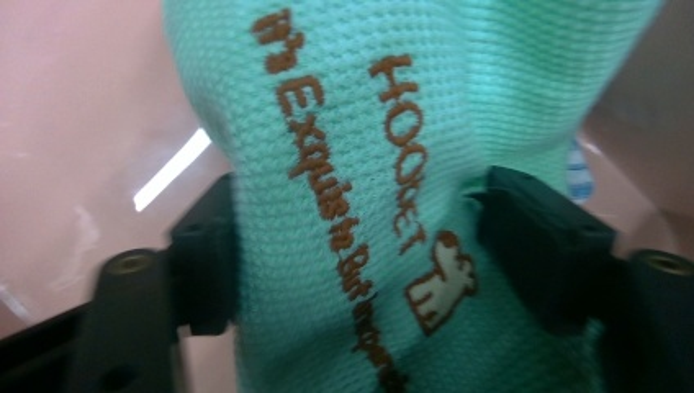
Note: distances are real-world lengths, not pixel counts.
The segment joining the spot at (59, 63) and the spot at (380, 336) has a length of 5 inches.
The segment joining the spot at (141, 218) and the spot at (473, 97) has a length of 4 inches.
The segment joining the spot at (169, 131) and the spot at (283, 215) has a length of 3 inches.
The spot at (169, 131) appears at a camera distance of 5 inches.
